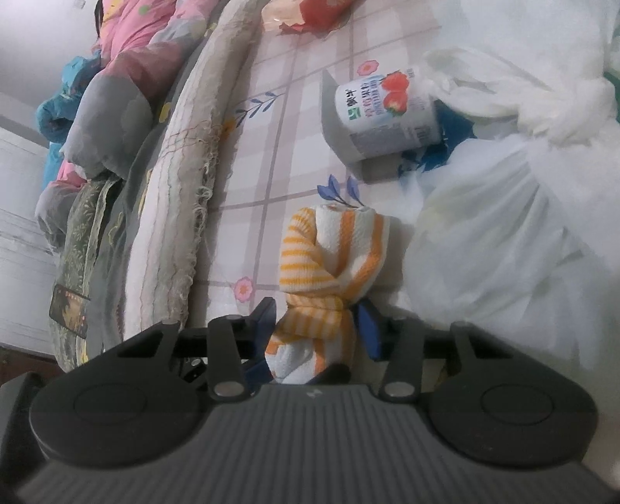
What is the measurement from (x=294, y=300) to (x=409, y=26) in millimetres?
265

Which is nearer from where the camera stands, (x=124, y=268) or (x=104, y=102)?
(x=124, y=268)

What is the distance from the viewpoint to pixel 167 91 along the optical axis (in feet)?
1.567

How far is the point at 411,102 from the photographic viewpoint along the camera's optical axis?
0.134 m

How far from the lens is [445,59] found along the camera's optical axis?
0.102 metres

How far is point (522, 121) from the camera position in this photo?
0.216 feet

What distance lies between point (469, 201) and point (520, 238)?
0.023 meters

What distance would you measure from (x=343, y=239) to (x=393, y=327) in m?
0.045

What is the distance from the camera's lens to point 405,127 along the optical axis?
143 mm

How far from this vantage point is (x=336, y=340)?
4.86 inches

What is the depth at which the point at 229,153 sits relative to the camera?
29.6cm

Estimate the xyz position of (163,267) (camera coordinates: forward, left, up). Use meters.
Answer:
(0.234, 0.136, -0.026)

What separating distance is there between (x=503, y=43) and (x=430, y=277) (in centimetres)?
9.3

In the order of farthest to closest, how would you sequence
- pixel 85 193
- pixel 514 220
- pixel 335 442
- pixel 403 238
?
1. pixel 85 193
2. pixel 403 238
3. pixel 514 220
4. pixel 335 442

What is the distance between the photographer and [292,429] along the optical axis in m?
0.046

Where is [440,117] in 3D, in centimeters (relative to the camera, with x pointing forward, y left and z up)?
(13.3, -6.6, 6.3)

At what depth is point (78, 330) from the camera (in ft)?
1.280

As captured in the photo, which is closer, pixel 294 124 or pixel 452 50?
pixel 452 50

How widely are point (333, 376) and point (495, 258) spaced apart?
0.084m

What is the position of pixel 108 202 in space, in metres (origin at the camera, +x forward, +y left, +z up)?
(0.494, 0.434, 0.075)

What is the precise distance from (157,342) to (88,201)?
2.014 feet

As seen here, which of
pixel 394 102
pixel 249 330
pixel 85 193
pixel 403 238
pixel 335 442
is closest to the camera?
pixel 335 442

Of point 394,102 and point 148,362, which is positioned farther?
point 394,102
